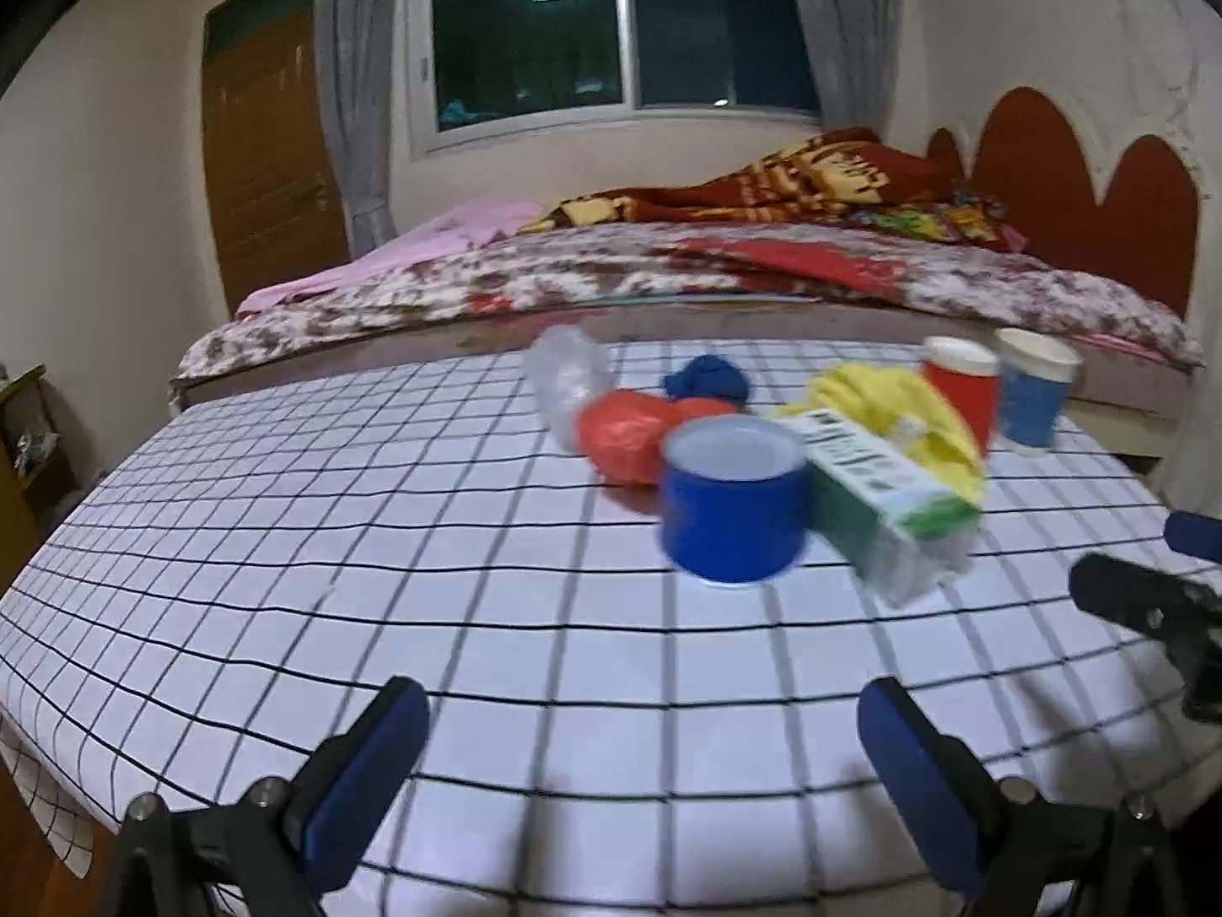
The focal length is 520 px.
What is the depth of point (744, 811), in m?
0.15
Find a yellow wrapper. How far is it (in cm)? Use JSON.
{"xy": [899, 412], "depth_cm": 27.8}
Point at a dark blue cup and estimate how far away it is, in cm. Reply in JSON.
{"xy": [732, 504], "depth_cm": 21.4}
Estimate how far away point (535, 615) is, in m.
0.22
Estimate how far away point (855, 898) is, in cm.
11.6
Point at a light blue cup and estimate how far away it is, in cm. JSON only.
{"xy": [1034, 391], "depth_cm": 27.5}
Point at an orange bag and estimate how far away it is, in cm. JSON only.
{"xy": [625, 437], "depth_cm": 25.6}
